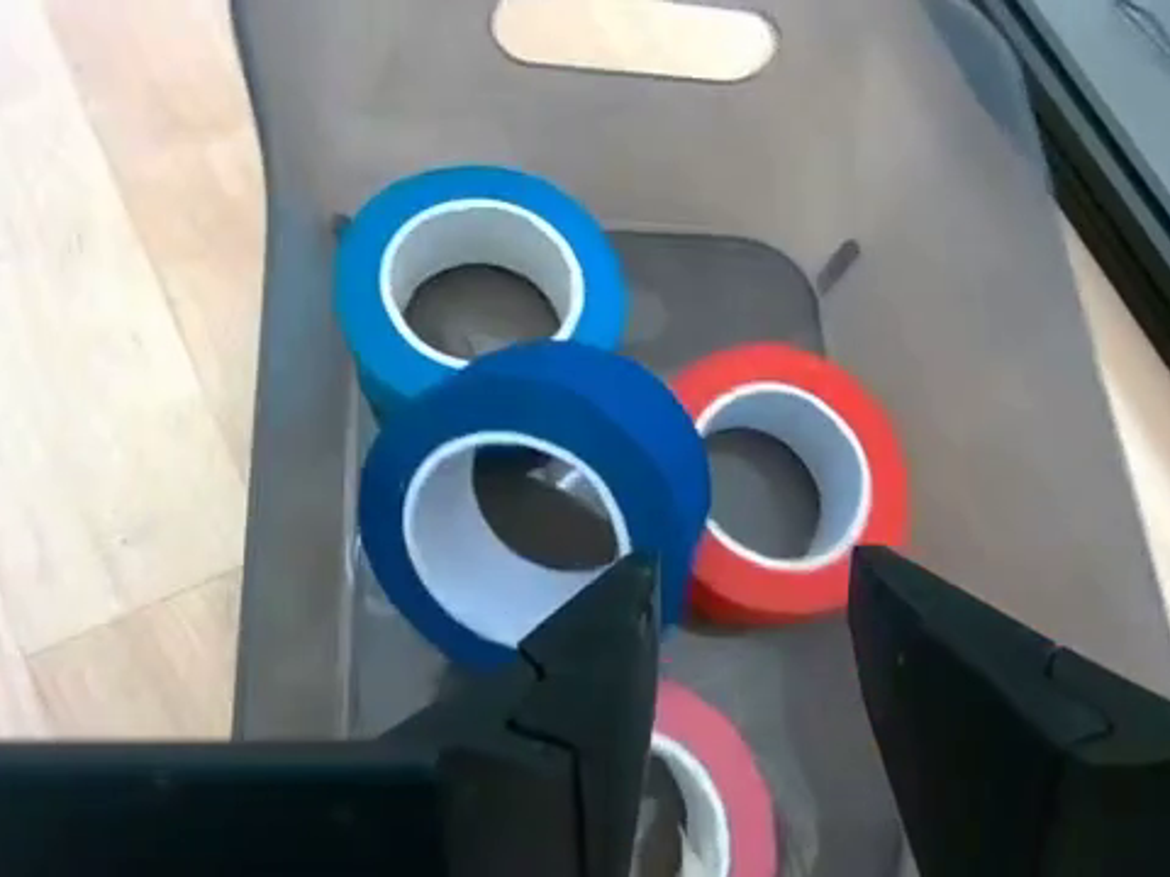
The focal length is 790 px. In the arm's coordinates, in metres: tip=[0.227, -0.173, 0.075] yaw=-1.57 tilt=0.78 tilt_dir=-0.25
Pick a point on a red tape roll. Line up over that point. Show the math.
Red tape roll: at (698, 744)
Going straight down, the gripper lands at: (641, 651)
Error right in the image ~ 0.006 m
Error up in the image ~ -0.021 m
Image right, in the arm's axes = (cos(yaw), sin(yaw)) = (cos(-1.57), sin(-1.57)) = (0.001, -1.000)
Image up, in the arm's axes = (-sin(yaw), cos(yaw)) = (1.000, 0.001)
Move = error right * image right + error up * image up = 0.006 * (0.001, -1.000) + (-0.021) * (1.000, 0.001) = (-0.021, -0.006) m
New position = tip + move = (0.227, -0.173) + (-0.021, -0.006) = (0.206, -0.179) m
Length of the move = sqrt((-0.021)**2 + (-0.006)**2) = 0.022 m
Lined up before the move (within 0.02 m)? 0.022 >= 0.02, so no
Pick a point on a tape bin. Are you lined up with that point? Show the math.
Tape bin: at (815, 193)
Going straight down, the gripper lands at: (641, 651)
Error right in the image ~ 0.049 m
Error up in the image ~ 0.134 m
Image right, in the arm's axes = (cos(yaw), sin(yaw)) = (cos(-1.57), sin(-1.57)) = (0.001, -1.000)
Image up, in the arm's axes = (-sin(yaw), cos(yaw)) = (1.000, 0.001)
Move = error right * image right + error up * image up = 0.049 * (0.001, -1.000) + 0.134 * (1.000, 0.001) = (0.134, -0.049) m
New position = tip + move = (0.227, -0.173) + (0.134, -0.049) = (0.361, -0.222) m
Length of the move = sqrt(0.134**2 + (-0.049)**2) = 0.143 m
Lined up (within 0.02 m)? 0.143 >= 0.02, so no
